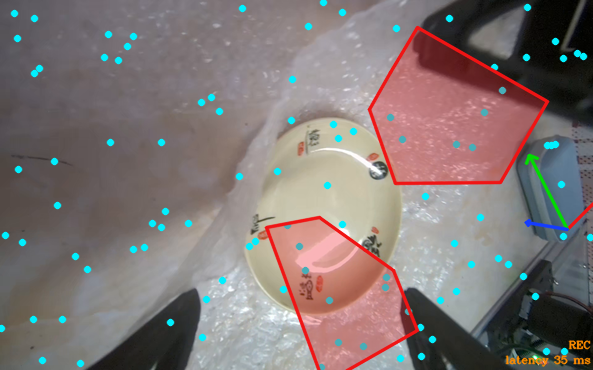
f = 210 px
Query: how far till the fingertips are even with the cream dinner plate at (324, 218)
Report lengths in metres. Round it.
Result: 0.09
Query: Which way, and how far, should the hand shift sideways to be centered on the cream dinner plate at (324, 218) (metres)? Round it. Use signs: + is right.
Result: 0.02
